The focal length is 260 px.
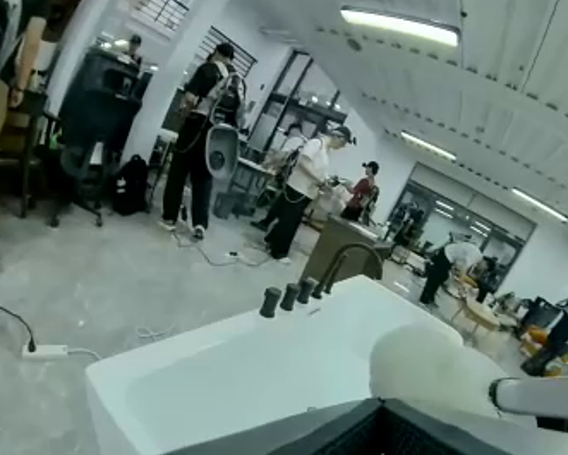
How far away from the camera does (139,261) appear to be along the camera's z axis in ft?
6.166

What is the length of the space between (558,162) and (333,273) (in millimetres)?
3819

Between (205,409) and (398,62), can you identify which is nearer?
(205,409)

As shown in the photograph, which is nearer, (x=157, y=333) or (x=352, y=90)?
(x=157, y=333)

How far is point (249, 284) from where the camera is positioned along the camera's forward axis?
2164 mm

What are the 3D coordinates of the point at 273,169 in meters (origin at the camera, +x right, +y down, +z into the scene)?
(-0.157, -0.813, 3.777)

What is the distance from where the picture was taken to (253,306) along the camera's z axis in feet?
6.136

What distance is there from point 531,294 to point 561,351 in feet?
6.228

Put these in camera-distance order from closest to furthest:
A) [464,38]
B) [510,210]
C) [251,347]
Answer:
1. [251,347]
2. [464,38]
3. [510,210]

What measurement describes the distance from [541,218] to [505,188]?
95.7cm

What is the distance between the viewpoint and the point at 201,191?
101.55 inches

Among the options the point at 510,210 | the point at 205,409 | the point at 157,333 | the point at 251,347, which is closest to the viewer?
the point at 205,409

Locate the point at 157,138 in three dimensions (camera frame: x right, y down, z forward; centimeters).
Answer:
(-134.6, -93.1, 278.7)

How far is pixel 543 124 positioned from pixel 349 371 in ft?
10.057

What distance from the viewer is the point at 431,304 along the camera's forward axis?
10.711 feet

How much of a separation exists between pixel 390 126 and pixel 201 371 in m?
5.084

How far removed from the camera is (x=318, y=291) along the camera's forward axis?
39.38 inches

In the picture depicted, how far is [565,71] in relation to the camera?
121.1 centimetres

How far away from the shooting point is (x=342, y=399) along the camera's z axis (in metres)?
1.057

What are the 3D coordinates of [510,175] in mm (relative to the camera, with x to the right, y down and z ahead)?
(3970, -1146, 3552)

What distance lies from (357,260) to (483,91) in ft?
7.901

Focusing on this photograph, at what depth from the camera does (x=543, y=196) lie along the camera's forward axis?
3043mm

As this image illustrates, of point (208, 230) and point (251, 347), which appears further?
point (208, 230)
